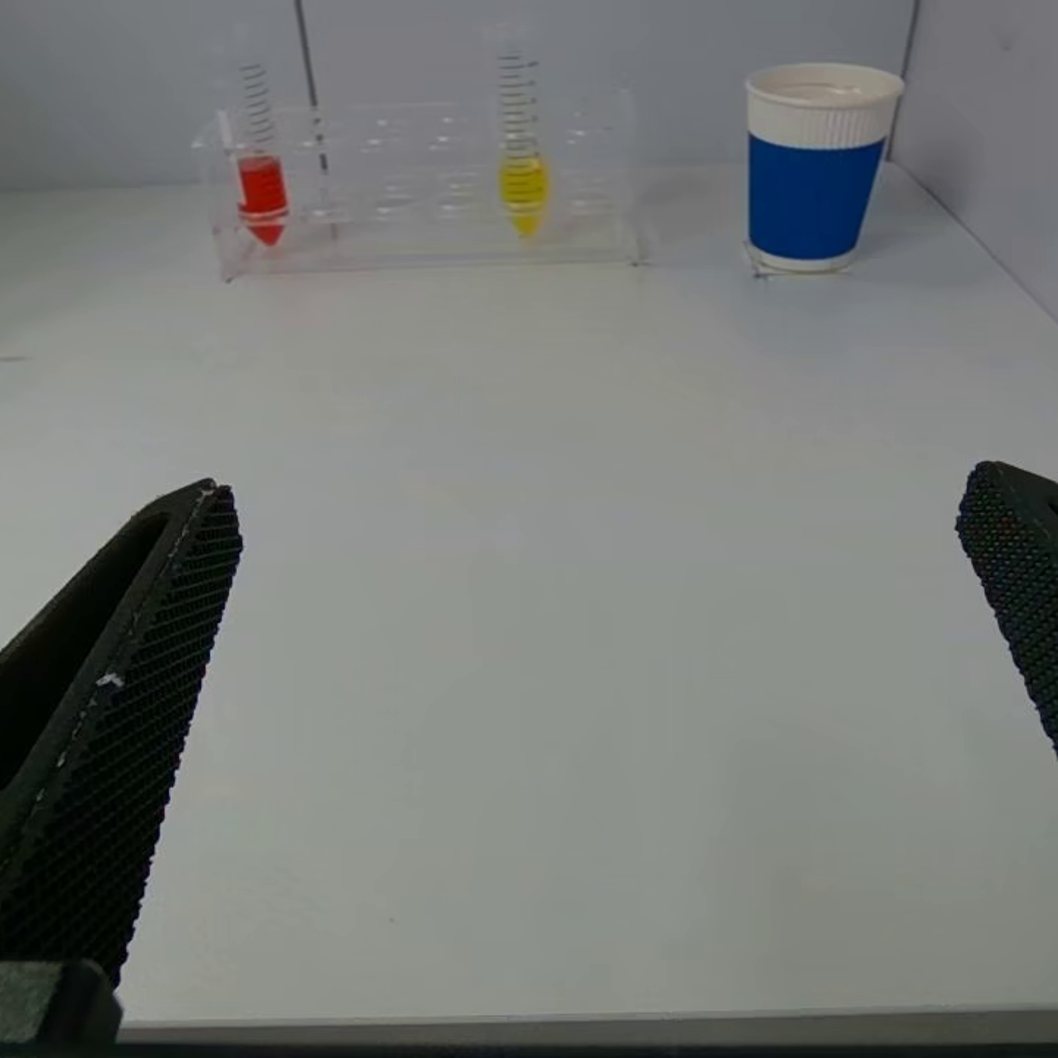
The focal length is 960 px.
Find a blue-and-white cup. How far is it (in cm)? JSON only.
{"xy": [822, 105], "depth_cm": 45.4}
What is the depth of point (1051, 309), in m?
0.469
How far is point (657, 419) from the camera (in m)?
0.406
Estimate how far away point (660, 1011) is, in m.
0.211
